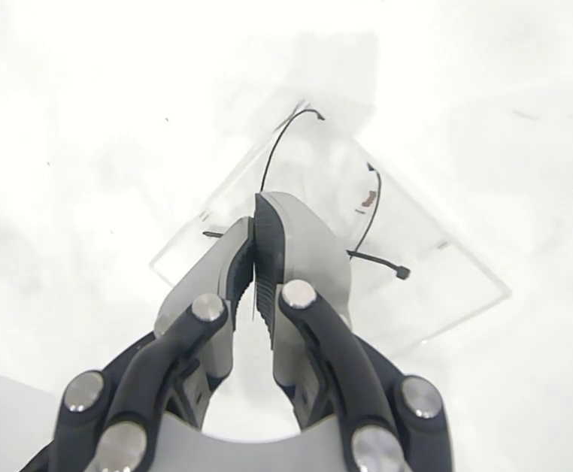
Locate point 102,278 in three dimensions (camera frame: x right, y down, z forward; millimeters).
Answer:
(-114, 26, 197)

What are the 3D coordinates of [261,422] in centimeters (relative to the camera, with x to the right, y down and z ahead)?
(-1.8, 12.1, 22.6)

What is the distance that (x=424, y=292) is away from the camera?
0.17 meters

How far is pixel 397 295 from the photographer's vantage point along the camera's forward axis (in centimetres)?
17.0

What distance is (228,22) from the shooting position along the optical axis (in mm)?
128

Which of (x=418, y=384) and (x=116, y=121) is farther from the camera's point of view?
(x=116, y=121)

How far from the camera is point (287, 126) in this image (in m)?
0.14

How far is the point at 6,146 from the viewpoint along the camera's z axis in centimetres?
16.9

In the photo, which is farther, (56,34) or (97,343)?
(97,343)

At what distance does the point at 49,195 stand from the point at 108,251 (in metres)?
0.05

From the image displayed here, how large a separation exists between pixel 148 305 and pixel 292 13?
17.3cm

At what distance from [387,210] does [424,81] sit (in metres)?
0.05

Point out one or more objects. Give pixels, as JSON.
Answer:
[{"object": "clear acrylic plate", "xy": [457, 282]}, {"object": "thin black zip tie", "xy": [276, 144]}]

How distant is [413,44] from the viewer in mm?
124

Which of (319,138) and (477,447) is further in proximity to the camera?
(477,447)

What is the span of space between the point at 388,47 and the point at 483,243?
0.296 ft

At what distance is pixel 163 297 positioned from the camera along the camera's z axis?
0.20m

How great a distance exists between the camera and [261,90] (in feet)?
0.45
